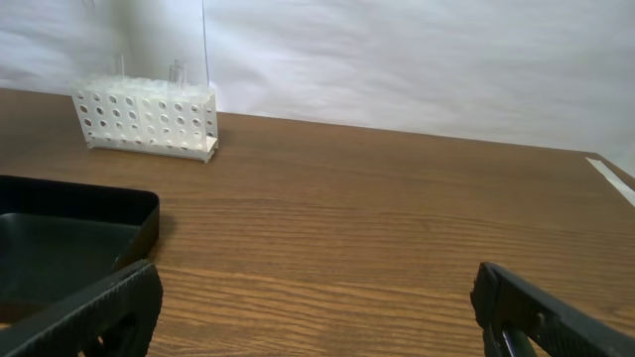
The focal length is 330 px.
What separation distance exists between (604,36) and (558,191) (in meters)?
0.280

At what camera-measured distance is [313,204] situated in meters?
0.418

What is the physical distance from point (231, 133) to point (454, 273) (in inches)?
16.09

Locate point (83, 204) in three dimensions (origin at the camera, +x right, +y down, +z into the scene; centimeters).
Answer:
(-24.4, 2.4, 33.9)

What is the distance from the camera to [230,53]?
570mm

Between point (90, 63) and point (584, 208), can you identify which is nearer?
point (584, 208)

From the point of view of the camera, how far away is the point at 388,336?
0.897 feet

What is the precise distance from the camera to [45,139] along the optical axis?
1.574 feet

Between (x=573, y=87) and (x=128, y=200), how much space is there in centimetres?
74.2

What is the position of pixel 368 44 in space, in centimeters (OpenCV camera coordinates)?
(9.1, -23.7, 55.9)

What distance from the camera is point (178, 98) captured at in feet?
1.419

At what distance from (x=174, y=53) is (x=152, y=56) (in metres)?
0.041

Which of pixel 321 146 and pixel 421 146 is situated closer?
pixel 321 146

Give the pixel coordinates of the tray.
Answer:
[68, 247]

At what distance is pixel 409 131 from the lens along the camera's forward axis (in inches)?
25.65

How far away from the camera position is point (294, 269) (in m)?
0.325

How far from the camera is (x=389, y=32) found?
1.795 feet

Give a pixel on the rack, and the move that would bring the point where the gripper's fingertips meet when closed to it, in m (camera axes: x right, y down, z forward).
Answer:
(147, 118), offset (-0.233, -0.118, 0.347)

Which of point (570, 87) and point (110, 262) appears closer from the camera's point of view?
point (110, 262)
